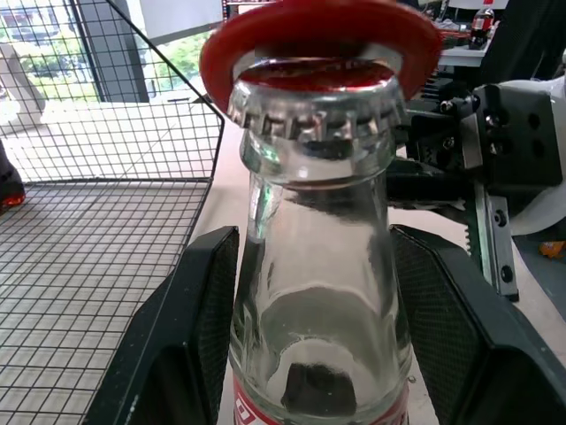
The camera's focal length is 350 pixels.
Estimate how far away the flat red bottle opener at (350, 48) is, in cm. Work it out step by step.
Actual span ≈ 4.5 cm
Opposite edges: (199, 60), (441, 42)
Span in the image = √((441 - 199)² + (60 - 42)²) = 243 px
Depth = focal length × actual span / span in the image = 350 × 4.5 / 243 = 6.5 cm
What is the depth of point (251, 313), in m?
0.086
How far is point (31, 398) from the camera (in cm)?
18.7
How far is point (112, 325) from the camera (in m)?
0.226
